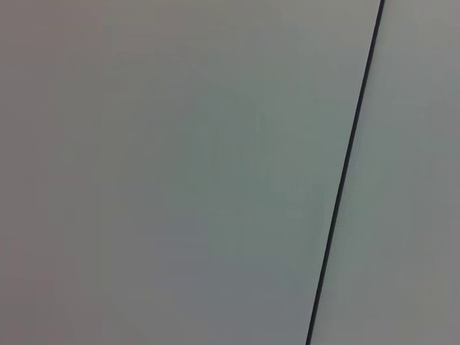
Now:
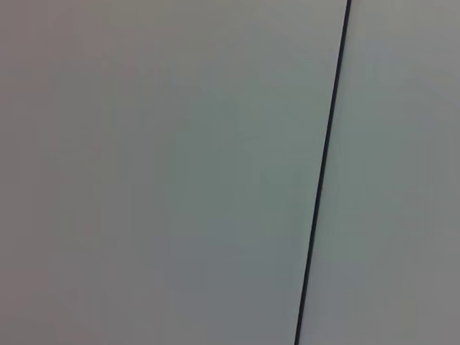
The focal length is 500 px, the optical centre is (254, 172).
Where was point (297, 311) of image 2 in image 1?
[312, 306]
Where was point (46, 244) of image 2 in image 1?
[79, 225]
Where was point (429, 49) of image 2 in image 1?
[455, 62]
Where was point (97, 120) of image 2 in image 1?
[133, 111]
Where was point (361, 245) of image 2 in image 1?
[377, 247]
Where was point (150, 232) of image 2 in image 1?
[176, 221]
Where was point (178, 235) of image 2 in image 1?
[203, 225]
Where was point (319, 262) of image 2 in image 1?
[336, 260]
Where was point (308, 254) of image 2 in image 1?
[326, 252]
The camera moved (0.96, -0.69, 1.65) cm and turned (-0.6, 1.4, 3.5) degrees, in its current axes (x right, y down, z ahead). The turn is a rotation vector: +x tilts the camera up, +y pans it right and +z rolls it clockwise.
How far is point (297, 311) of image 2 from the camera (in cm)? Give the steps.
In image 1: (312, 306)
Lens distortion: small
With the camera's turn undone = (312, 306) rotated by (0.6, -1.4, -3.5) degrees = (307, 297)
Parallax in y = 297 − 311 = -14 px
Pixels from centre = 297 − 172 = 125 px
Depth = (focal length × move down − pixels from centre × move ahead) / parallax = (500 × (-0.69) − 125 × 1.65) / (-14) = (-345 − 206.25) / (-14) = -551.25 / (-14) = 39.4 cm
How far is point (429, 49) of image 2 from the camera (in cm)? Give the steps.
In image 1: (455, 62)
Lens distortion: small
With the camera's turn undone = (455, 62) rotated by (0.6, -1.4, -3.5) degrees = (434, 46)
Parallax in x = 434 − 429 = 5 px, too small to triangulate
Depth by eye ≈ 43.5 cm
